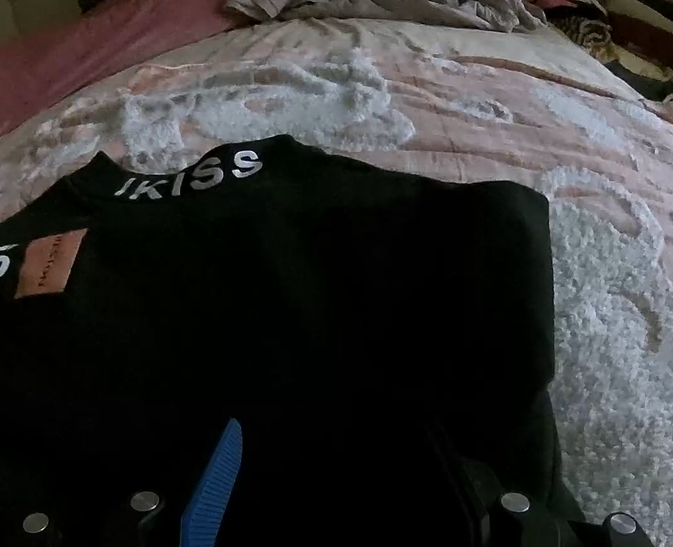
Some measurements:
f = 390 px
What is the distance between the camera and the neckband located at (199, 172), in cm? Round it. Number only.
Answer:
21
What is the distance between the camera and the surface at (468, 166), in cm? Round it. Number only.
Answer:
23
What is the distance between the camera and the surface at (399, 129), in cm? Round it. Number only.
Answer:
27
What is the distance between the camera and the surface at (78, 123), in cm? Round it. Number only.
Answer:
36
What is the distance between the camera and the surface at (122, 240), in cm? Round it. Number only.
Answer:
18
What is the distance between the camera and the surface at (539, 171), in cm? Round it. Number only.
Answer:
23
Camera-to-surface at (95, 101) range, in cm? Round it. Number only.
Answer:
40
